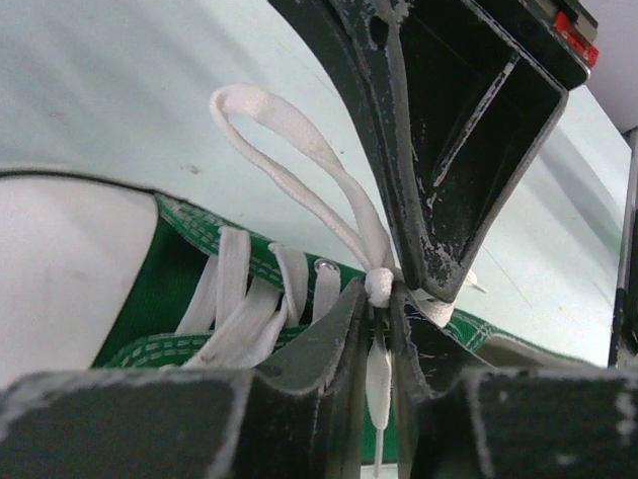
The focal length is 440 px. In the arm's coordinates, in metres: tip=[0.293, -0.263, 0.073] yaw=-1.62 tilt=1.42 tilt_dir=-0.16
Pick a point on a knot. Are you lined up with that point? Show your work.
Knot: at (381, 276)
Where the gripper would land if it went straight down: (375, 288)
Offset right in the picture ≈ -0.009 m
Offset up in the picture ≈ -0.003 m
Picture right, in the arm's axes = (cos(yaw), sin(yaw)) = (cos(-1.62), sin(-1.62)) = (-0.049, -0.999)
Picture up, in the arm's axes = (-sin(yaw), cos(yaw)) = (0.999, -0.049)
Move = offset right * picture right + offset up * picture up = -0.009 * (-0.049, -0.999) + (-0.003) * (0.999, -0.049) = (-0.003, 0.009) m
Goal = tip + move = (0.293, -0.263) + (-0.003, 0.009) = (0.290, -0.254) m
Length of the move = sqrt((-0.003)^2 + 0.009^2) = 0.009 m
Lined up (within 0.02 m)? 0.009 < 0.02, so yes
